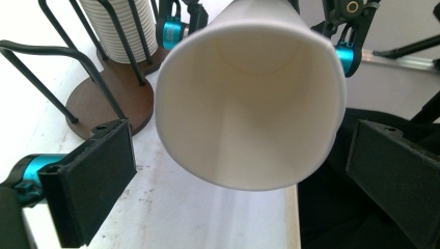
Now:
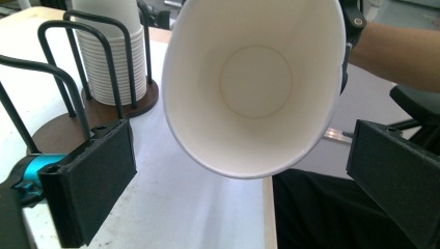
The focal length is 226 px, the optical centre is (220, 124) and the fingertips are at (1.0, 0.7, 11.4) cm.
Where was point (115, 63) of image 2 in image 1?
[122, 22]
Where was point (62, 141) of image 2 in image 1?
[93, 106]
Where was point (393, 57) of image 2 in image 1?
out of view
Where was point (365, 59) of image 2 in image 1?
out of view
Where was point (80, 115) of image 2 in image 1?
[99, 82]
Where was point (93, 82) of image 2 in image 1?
[105, 43]
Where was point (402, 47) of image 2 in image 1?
out of view
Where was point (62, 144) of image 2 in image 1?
[93, 109]
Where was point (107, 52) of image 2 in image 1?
[111, 13]
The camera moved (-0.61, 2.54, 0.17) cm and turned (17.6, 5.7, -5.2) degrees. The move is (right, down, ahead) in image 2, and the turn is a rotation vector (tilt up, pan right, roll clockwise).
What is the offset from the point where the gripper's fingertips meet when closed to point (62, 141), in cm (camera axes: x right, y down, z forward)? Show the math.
Match in image 1: (93, 106)
Lens distortion: small
Without the rotation = (93, 106) rotated by (-17.6, -5.7, 5.2) degrees = (58, 164)
Shift in y = 164 - 141 = 23 px
Pixels from centre = 164 - 124 = 40 px
Depth = (focal length * move down - pixels from centre * move ahead) / shift = (226 * 2.54 - 40 * 0.17) / 23 = (574.04 - 6.8) / 23 = 567.24 / 23 = 24.7 cm
Right of the camera = (x - centre x) * depth / focal length = (62 - 220) * 24.7 / 226 = -17.3 cm
Down from the camera = (y - centre y) * depth / focal length = (141 - 124) * 24.7 / 226 = 1.9 cm
Offset = (right, down, depth) - fingertips = (-17.3, 1.9, 24.7) - (1.0, 0.7, 11.4) = (-18.3, 1.2, 13.3) cm
Is that point where the fingertips would close? no
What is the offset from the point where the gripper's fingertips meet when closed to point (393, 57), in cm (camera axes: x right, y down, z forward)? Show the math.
Match in image 1: out of view, so can't triangulate
Depth: about 26.2 cm
Right of the camera: about 20.4 cm
Down from the camera: about -7.9 cm
Offset = (right, down, depth) - fingertips = (20.4, -7.9, 26.2) - (1.0, 0.7, 11.4) = (19.4, -8.6, 14.8) cm
Is that point where the fingertips would close? no
